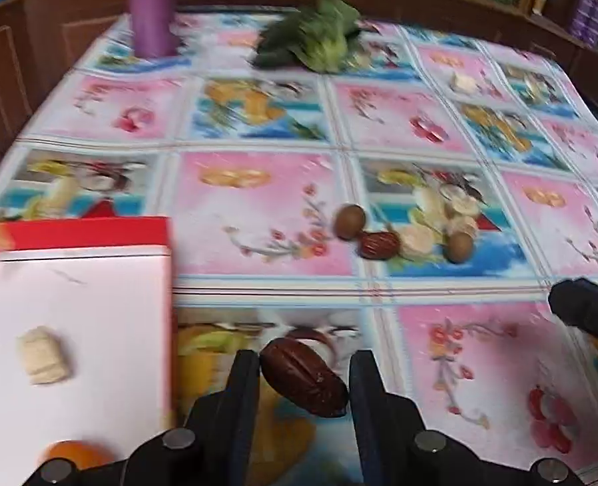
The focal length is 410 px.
depth at the leafy green vegetable at (314, 33) - 16 inches.
camera-to-brown longan at (349, 222) distance - 10 inches.
viewer distance to the dark red date at (304, 379) - 5 inches.
